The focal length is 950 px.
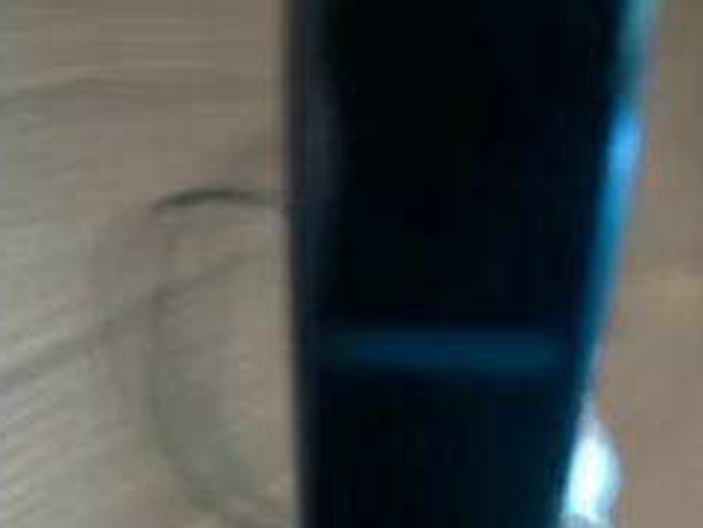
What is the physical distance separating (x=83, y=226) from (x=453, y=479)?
396 millimetres

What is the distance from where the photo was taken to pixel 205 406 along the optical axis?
1.494ft

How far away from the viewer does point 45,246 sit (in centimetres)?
41.2

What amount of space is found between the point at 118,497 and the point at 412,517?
388mm

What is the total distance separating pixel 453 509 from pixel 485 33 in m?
0.027

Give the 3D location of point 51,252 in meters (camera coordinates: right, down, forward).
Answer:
(-0.131, -0.005, 0.414)

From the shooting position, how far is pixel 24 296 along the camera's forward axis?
0.402 m

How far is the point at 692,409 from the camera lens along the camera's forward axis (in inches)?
31.01

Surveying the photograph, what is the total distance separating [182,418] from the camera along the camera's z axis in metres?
0.445

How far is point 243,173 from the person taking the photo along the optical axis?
19.54 inches

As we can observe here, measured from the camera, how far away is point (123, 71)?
45.4cm

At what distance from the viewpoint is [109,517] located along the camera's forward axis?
0.413 m

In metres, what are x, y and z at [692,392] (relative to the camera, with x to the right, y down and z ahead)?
(0.286, 0.107, 0.792)

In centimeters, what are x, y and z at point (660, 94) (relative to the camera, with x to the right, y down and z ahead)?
(27.9, -15.3, 85.0)

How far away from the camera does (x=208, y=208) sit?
476 mm

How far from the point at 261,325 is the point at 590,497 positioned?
0.299 metres
